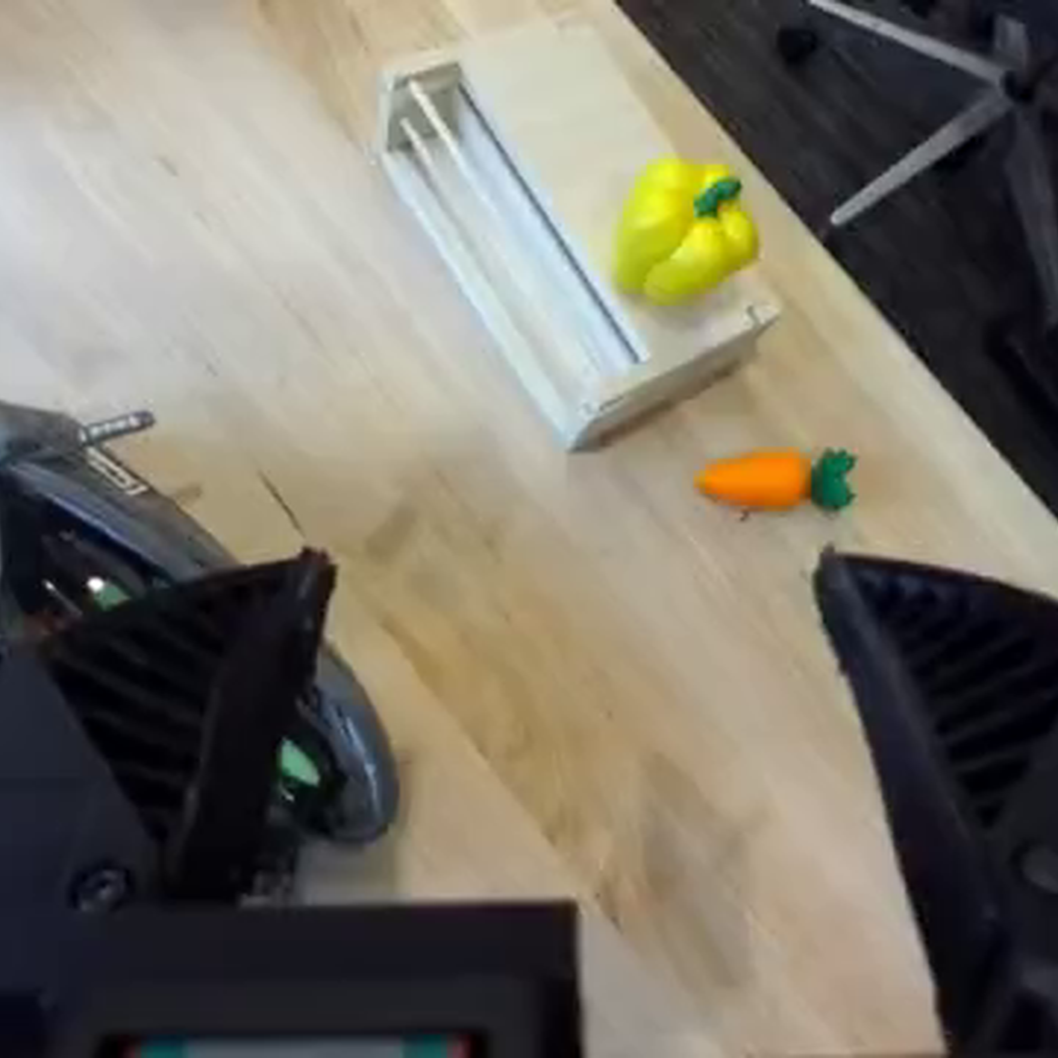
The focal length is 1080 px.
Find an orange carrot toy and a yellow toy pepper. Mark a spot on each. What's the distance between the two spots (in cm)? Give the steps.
Orange carrot toy: at (771, 480), depth ≈ 51.1 cm
Yellow toy pepper: at (686, 230), depth ≈ 44.0 cm
Offset in the image plane ≈ 11.1 cm
Depth offset = 51.1 − 44.0 = 7.1 cm
Total distance = √(offset in the image plane² + depth offset²) = √(11.1² + 7.1²) = 13.2 cm
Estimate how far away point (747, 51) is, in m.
1.80
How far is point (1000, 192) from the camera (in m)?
1.86
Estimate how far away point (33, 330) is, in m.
0.47
